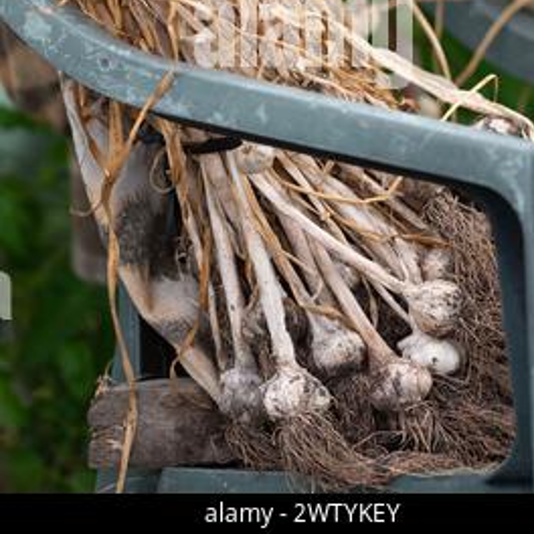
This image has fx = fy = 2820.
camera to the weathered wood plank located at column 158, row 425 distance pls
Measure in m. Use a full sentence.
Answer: In camera coordinates, the weathered wood plank located at column 158, row 425 has a depth of 2.03 m.
